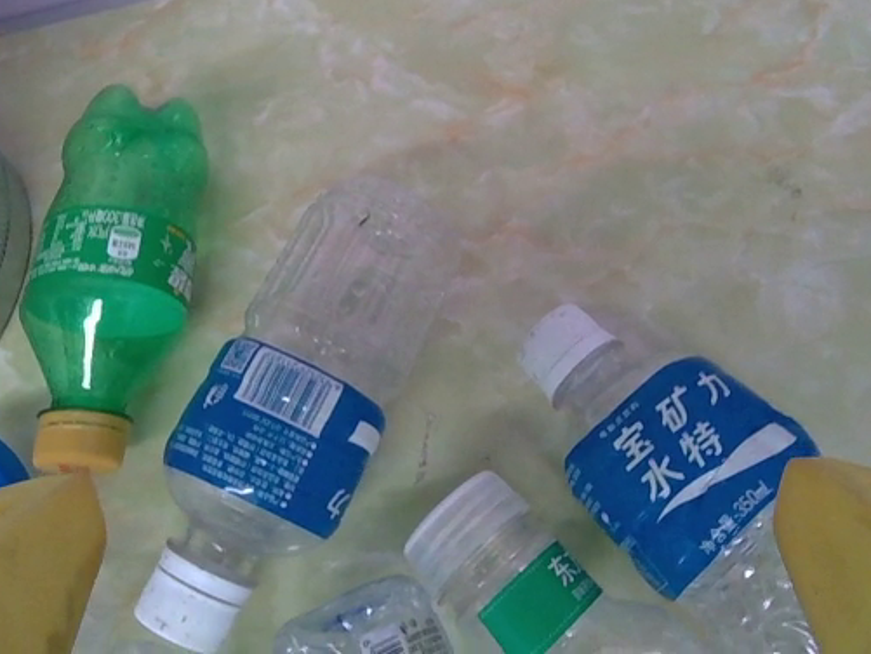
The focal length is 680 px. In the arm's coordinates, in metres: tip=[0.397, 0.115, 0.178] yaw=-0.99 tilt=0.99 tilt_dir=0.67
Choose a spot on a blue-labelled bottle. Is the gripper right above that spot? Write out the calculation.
Blue-labelled bottle: pixel (298, 393)
Where the gripper would land: (496, 580)
Offset right in the picture ≈ -0.056 m
Offset up in the picture ≈ 0.053 m
Picture right, in the arm's axes = (cos(yaw), sin(yaw)) = (cos(-0.99), sin(-0.99)) = (0.549, -0.836)
Picture up, in the arm's axes = (-sin(yaw), cos(yaw)) = (0.836, 0.549)
Move = offset right × picture right + offset up × picture up = -0.056 × (0.549, -0.836) + 0.053 × (0.836, 0.549) = (0.014, 0.076) m
Target = tip + move = (0.397, 0.115) + (0.014, 0.076) = (0.411, 0.191) m
Length of the move = √(0.014² + 0.076²) = 0.077 m
Lined up (within 0.02 m)? 0.077 ≥ 0.02, so no
